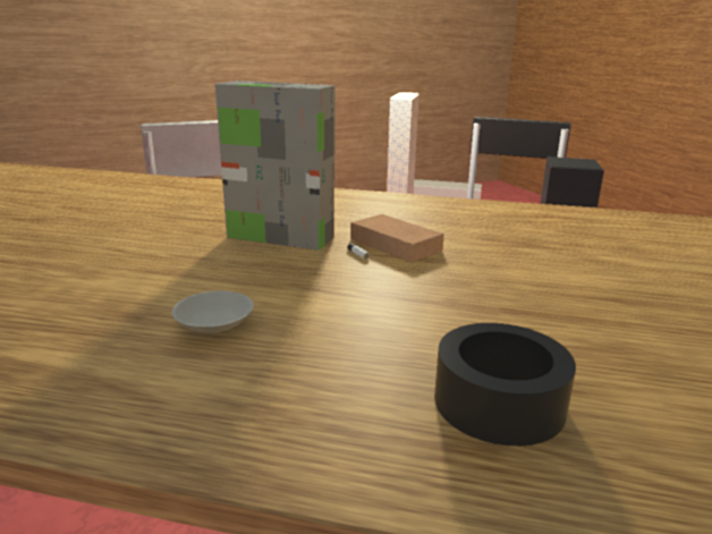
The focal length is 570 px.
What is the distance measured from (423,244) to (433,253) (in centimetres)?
3.1

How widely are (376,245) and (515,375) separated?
0.352 meters

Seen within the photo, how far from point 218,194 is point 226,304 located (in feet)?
1.633

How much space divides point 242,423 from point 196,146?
2.045 m

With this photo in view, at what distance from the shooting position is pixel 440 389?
1.512 feet

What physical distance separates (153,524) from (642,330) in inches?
53.23

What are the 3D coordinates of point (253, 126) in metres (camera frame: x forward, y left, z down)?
(0.772, 0.140, -0.192)

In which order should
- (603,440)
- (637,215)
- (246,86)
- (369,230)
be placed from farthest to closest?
(637,215) > (369,230) > (246,86) > (603,440)

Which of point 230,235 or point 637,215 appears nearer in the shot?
point 230,235

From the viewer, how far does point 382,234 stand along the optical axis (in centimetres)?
80.0

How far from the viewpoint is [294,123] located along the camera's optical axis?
2.465 feet

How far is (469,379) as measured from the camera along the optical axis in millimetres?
429

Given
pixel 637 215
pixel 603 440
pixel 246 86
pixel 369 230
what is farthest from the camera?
pixel 637 215

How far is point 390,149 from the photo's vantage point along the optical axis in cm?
273.0

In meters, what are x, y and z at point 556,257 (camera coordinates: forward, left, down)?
(0.797, -0.283, -0.013)

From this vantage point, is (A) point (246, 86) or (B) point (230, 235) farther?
(B) point (230, 235)

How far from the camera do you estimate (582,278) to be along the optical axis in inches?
28.80

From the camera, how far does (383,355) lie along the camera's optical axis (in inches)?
21.64

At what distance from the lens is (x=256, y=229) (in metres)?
0.830

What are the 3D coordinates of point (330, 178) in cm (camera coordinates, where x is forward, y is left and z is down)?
(80.9, 3.7, -12.7)

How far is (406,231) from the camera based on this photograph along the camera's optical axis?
80.8cm

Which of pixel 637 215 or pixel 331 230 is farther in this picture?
pixel 637 215

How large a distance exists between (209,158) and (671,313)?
2.034 m
